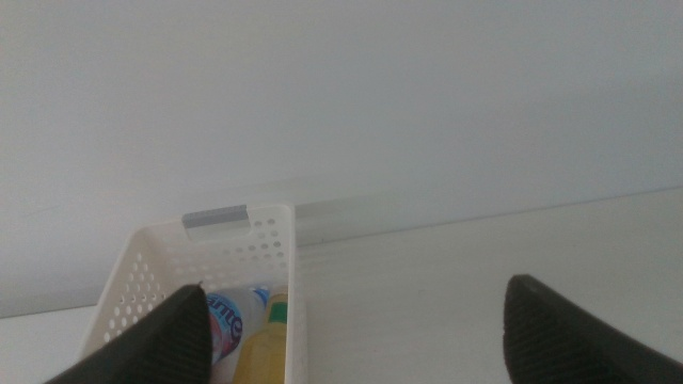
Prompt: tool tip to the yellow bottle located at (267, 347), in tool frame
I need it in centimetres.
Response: left by 8.2, then down by 26.5, then forward by 32.1

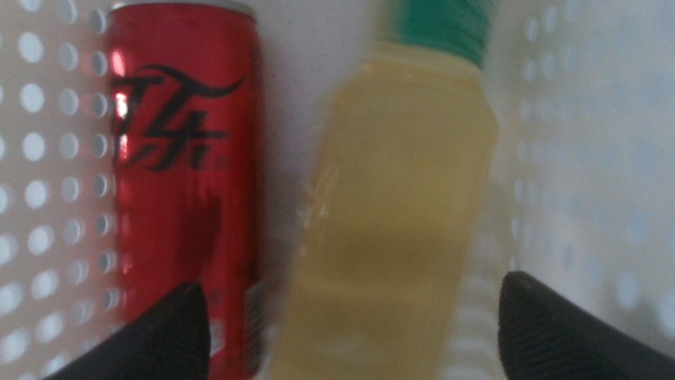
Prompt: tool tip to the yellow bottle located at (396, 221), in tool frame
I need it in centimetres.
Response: right by 1.7, then up by 0.1, then forward by 5.5

